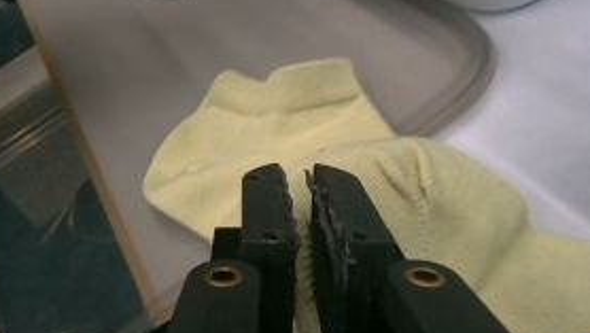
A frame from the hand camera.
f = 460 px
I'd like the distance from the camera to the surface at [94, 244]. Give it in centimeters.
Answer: ~18.6 centimeters.
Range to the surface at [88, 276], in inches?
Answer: ~7.0 inches.
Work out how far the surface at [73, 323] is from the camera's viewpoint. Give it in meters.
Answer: ~0.167 meters.
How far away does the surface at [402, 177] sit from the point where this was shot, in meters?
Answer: ~0.104 meters.
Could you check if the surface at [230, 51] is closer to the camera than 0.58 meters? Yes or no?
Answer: Yes.
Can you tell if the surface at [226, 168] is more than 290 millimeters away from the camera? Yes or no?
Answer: No.
